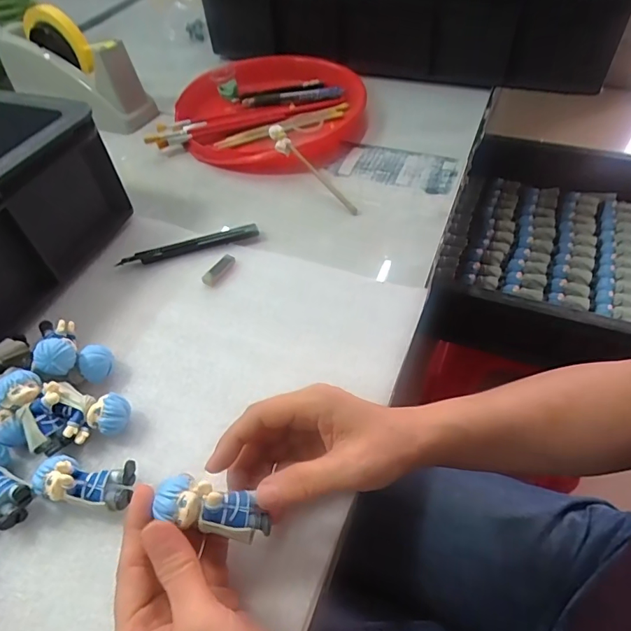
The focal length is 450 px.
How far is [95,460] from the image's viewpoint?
320 mm

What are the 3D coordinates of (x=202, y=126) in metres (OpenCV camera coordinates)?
(-0.148, -0.247, 0.594)

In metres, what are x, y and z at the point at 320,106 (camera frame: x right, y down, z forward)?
(0.007, -0.303, 0.660)

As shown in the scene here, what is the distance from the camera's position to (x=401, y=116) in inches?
25.25

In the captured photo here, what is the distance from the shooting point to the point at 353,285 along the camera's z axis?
0.415 meters

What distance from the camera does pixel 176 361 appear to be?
0.368 metres

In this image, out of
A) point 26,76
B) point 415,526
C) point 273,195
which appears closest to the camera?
point 415,526

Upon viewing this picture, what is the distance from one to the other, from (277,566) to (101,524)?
4.59 inches

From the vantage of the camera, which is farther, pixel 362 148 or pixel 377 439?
pixel 362 148

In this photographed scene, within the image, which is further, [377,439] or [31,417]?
[31,417]

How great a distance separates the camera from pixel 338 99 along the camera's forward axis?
637 millimetres

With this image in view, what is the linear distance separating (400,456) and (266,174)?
0.401 m

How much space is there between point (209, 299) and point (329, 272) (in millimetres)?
114

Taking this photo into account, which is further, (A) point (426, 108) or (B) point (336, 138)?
(A) point (426, 108)

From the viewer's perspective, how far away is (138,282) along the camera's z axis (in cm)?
42.5

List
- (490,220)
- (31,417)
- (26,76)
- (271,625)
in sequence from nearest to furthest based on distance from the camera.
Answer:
(271,625)
(31,417)
(26,76)
(490,220)

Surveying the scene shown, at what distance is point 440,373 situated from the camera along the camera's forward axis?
3.316 feet

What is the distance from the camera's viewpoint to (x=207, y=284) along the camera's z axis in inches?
16.56

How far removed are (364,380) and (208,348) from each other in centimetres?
13.1

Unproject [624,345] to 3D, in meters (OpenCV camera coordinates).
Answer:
(0.389, 0.037, 0.573)

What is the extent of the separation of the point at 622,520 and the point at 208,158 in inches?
23.42

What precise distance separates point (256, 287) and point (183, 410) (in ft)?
0.437

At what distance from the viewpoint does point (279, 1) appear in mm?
720
